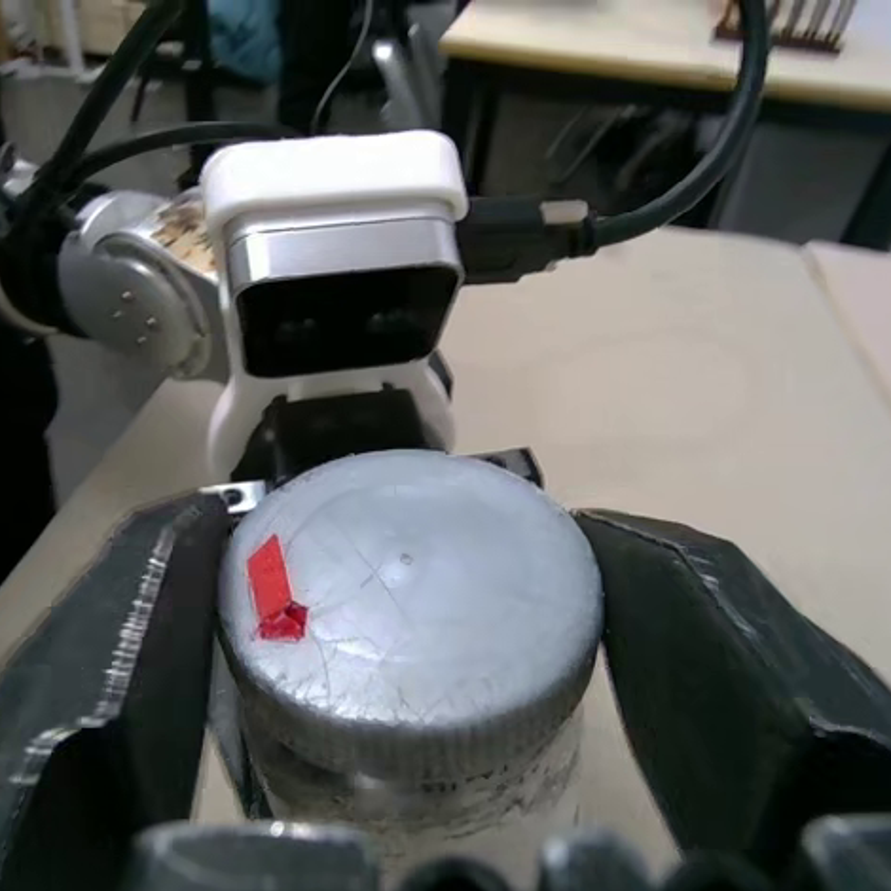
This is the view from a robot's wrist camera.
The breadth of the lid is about 0.05 m.
